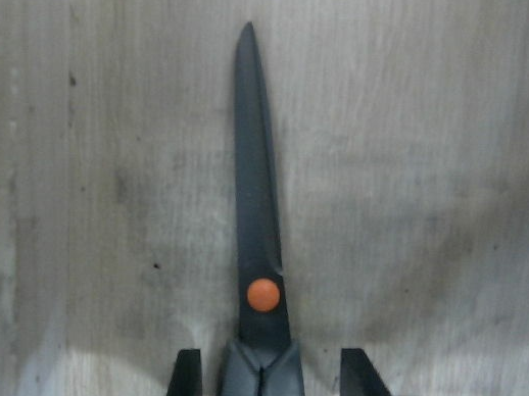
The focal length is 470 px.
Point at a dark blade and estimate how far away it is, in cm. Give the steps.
Pixel: (263, 330)
Edges: (253, 30), (266, 364)
Span in pixels = sqrt((266 - 253)^2 + (364 - 30)^2) = 334 px
Actual span: about 9.5 cm
Depth = focal length * actual span / span in pixels = 470 * 9.5 / 334 = 13.4 cm
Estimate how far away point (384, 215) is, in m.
0.141
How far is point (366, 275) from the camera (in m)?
0.143
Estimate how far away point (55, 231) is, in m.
0.133
